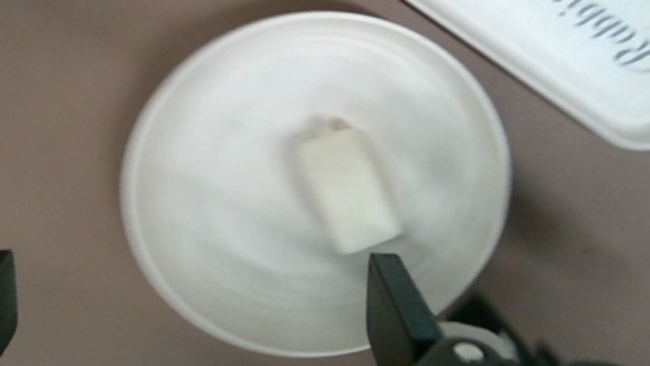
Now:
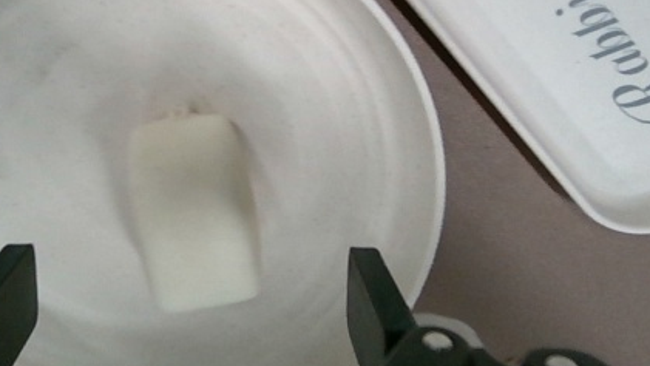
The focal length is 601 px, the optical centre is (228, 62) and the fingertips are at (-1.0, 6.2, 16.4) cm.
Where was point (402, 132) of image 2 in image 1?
[470, 116]
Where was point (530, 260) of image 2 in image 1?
[583, 180]
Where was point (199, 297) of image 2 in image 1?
[366, 239]
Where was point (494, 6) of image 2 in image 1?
[516, 21]
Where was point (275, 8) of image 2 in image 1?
[373, 55]
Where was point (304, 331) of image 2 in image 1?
[436, 250]
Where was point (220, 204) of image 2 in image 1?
[366, 183]
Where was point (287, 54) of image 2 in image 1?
[387, 81]
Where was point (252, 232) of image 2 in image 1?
[388, 196]
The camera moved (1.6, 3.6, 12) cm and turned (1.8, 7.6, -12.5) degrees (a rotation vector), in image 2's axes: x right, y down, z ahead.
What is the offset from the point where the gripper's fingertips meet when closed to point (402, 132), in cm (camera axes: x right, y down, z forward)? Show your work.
In image 1: (470, 116)
Lens distortion: too large to triangulate
Depth ≈ 20.2 cm
Right of the camera = (x − centre x) × depth / focal length = (402 − 228) × 20.2 / 601 = 5.8 cm
Down from the camera = (y − centre y) × depth / focal length = (132 − 62) × 20.2 / 601 = 2.4 cm
Offset = (right, down, depth) − fingertips = (5.8, 2.4, 20.2) − (-1.0, 6.2, 16.4) = (6.8, -3.8, 3.8) cm
Is that point where the fingertips would close? no
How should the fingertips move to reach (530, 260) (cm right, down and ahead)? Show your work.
In image 1: (583, 180)
Lens distortion: small
Corrected for the turn = (583, 180) rotated by (-1.8, -7.6, 12.5) degrees = (453, 254)
Parallax in x = 453 − 530 = -77 px
Pixels from centre = 453 − 228 = 225 px
Depth = (focal length × move right − pixels from centre × move ahead) / parallax = (601 × 1.6 − 225 × 12) / (-77) = (961.6 − 2700) / (-77) = -1738.4 / (-77) = 22.6 cm
Right of the camera ≈ 11.5 cm
Down from the camera ≈ 7.5 cm
Offset = (right, down, depth) − fingertips = (11.5, 7.5, 22.6) − (-1.0, 6.2, 16.4) = (12.5, 1.3, 6.2) cm
Is that point where the fingertips would close? no
